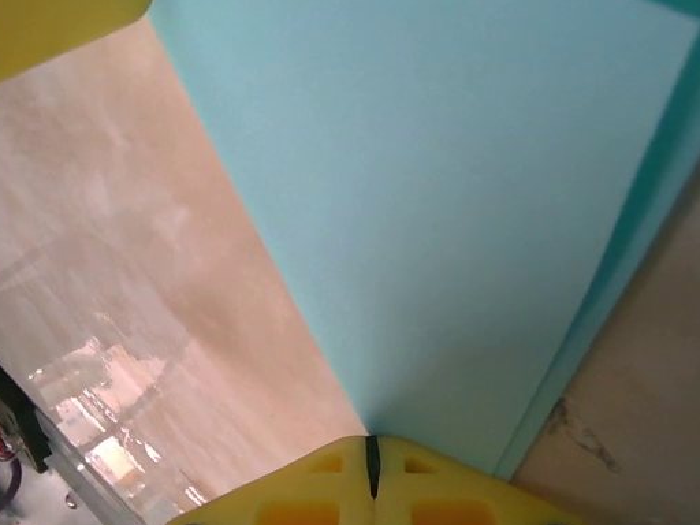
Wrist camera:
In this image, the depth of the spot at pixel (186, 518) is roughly 6.7cm.
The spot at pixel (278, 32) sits 6.8cm from the camera.
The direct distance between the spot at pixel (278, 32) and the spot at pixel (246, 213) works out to 3.1cm.
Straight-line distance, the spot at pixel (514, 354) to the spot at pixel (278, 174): 4.2cm.
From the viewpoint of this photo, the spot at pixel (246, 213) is 9.0cm away.
